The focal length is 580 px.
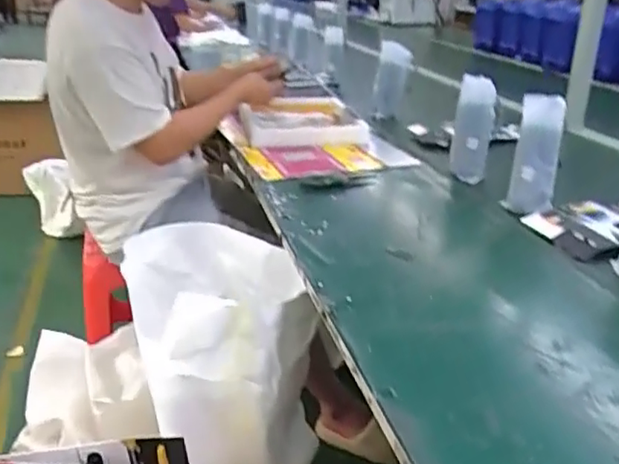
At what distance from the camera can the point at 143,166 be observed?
4.416ft

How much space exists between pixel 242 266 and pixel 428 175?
45.5 cm

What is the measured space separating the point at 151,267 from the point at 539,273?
29.50 inches

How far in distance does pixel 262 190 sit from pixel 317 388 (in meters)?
0.63

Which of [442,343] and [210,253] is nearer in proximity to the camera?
[442,343]

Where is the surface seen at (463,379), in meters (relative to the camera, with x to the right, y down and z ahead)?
(0.162, 0.156, 0.617)

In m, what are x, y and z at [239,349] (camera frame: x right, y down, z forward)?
(-0.108, 0.182, 0.901)

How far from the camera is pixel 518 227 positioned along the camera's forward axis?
3.469ft

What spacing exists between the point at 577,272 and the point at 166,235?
75.1 centimetres

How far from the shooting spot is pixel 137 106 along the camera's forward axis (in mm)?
1293

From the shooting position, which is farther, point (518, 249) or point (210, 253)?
point (210, 253)

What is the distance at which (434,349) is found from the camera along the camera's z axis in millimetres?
671

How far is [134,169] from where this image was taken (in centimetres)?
135.1

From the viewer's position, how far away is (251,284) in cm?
122.8

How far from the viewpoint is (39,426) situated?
1.10m

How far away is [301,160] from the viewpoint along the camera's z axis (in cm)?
129.9

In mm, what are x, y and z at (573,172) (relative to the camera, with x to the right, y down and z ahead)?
(760, -171, 1683)

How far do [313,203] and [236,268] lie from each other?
0.22m

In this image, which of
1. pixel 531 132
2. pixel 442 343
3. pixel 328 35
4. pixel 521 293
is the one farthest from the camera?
pixel 328 35

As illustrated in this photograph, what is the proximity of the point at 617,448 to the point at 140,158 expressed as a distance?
1.09 meters

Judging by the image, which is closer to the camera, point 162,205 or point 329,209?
point 329,209

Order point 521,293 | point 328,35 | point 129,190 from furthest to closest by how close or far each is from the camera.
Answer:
point 328,35, point 129,190, point 521,293

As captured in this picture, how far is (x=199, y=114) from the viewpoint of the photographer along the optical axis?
4.519ft
